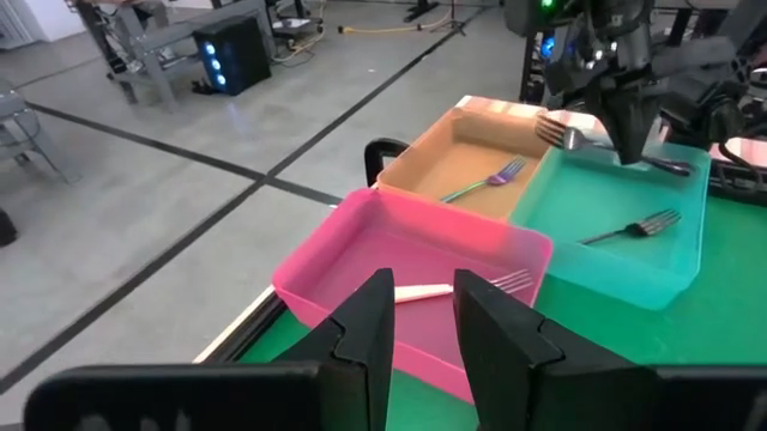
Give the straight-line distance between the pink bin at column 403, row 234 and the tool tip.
42.0cm
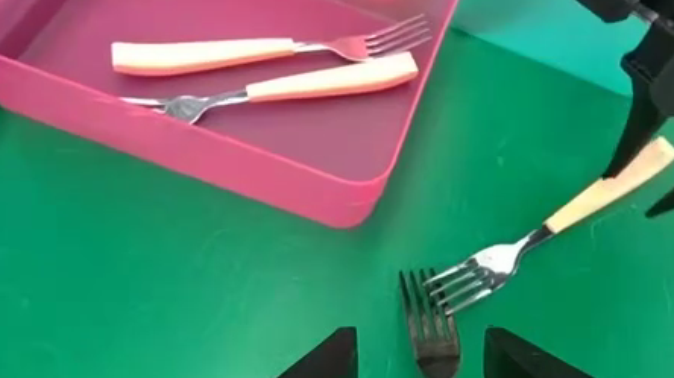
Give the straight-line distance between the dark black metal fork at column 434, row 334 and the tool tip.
15.9cm
